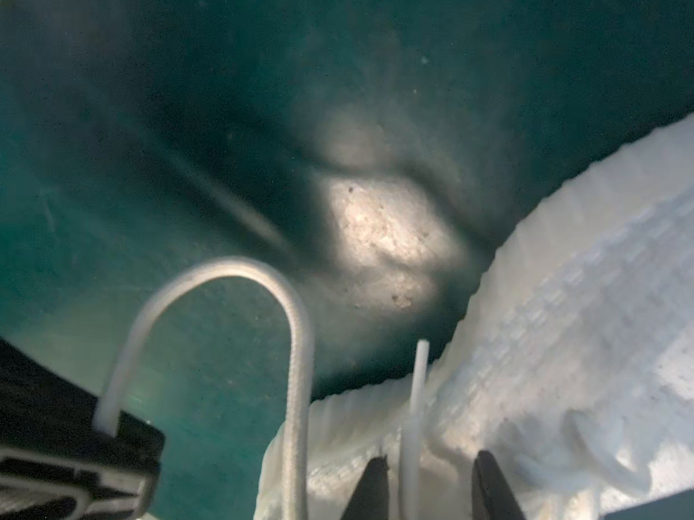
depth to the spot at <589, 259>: 77 mm
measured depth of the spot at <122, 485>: 92 mm
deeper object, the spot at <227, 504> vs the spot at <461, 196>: the spot at <227, 504>
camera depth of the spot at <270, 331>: 164 mm
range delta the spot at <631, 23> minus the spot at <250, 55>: -42 mm
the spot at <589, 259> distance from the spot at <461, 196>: 40 mm
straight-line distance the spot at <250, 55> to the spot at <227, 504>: 240 mm
